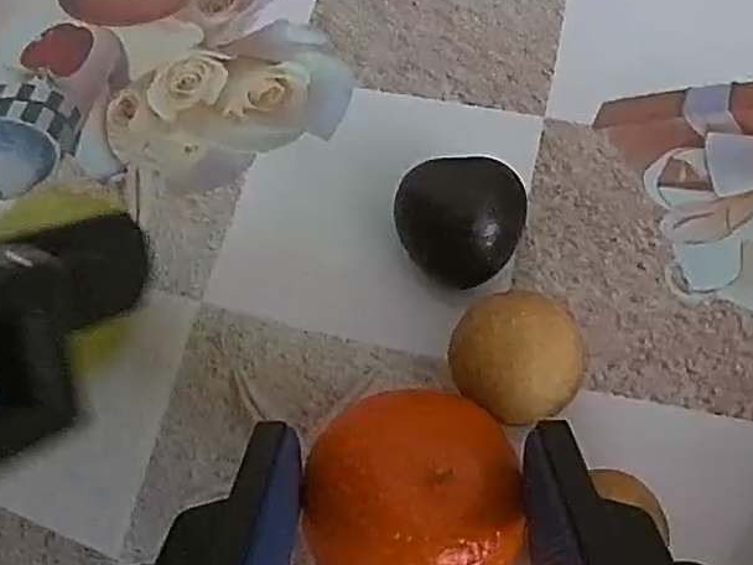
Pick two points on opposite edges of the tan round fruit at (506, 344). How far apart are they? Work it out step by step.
Physical span ≈ 2.6 cm
Edge pixels: (462, 313), (576, 394)
Apparent span = √((576 - 462)² + (394 - 313)²) = 140 px
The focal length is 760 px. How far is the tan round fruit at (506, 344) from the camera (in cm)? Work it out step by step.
Distance = focal length · physical span / apparent span = 760 · 2.6 / 140 = 14.1 cm
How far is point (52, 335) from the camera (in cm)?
7.0
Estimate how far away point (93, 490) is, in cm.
15.6
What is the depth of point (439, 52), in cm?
18.8
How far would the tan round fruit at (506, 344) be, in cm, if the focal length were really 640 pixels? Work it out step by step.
Distance = focal length · physical span / apparent span = 640 · 2.6 / 140 = 11.9 cm
